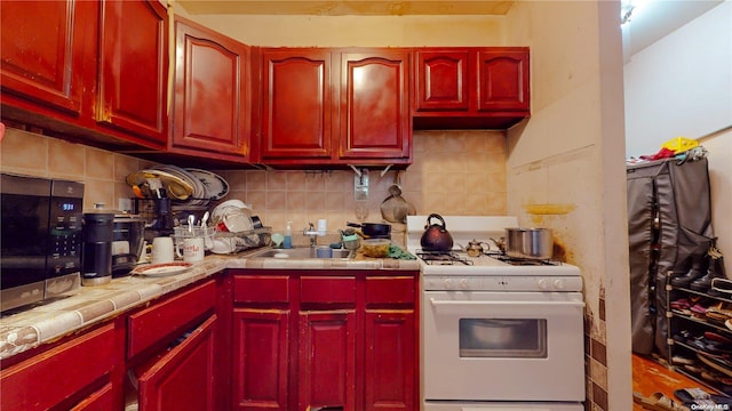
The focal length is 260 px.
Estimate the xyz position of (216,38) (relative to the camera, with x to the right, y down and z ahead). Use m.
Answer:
(-0.86, -0.96, 1.49)

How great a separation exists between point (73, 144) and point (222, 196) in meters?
0.77

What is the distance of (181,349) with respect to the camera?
97cm

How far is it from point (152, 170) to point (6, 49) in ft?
2.67

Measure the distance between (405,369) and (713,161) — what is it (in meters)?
2.63

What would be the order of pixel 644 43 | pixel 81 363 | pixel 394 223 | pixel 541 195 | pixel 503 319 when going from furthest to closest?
1. pixel 644 43
2. pixel 394 223
3. pixel 541 195
4. pixel 503 319
5. pixel 81 363

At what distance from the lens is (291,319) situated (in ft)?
4.26

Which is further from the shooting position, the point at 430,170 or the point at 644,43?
the point at 644,43

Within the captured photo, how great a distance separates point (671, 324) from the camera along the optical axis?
1939 millimetres

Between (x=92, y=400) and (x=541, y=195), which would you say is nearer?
(x=92, y=400)

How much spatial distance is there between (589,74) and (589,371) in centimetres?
130

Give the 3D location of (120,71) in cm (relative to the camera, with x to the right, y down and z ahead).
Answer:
(-99, -54, 105)

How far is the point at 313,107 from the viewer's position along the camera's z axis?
5.34ft

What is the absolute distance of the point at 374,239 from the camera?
5.50 feet

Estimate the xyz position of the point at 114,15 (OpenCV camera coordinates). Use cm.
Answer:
(-98, -75, 102)

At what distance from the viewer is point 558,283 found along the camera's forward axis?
1.15m

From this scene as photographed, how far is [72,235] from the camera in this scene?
78cm

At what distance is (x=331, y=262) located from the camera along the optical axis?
1.31 meters

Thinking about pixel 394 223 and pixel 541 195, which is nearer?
pixel 541 195

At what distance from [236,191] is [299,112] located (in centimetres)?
78

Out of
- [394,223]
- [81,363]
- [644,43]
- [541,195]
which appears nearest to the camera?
[81,363]

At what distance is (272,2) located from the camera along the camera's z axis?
1882 mm

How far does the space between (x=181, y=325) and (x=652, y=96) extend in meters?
3.85
